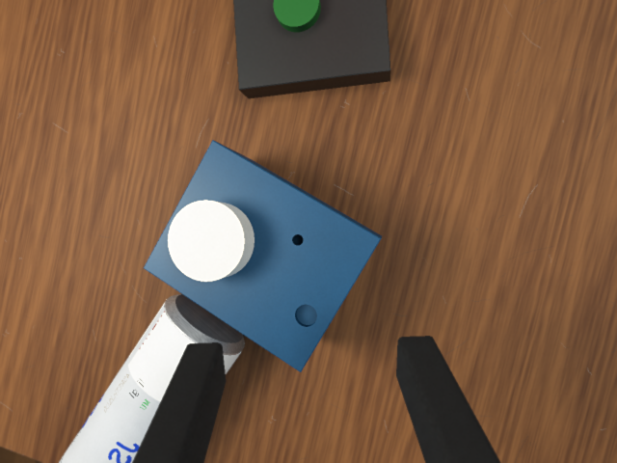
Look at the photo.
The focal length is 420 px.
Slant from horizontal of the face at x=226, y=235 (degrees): 0
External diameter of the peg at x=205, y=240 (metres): 0.038
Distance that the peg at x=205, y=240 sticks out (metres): 0.015
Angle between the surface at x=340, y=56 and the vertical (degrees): 90
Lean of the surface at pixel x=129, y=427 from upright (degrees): 83
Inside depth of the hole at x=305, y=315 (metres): 0.004
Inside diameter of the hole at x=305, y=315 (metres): 0.011
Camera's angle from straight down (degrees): 10
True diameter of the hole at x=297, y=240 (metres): 0.005
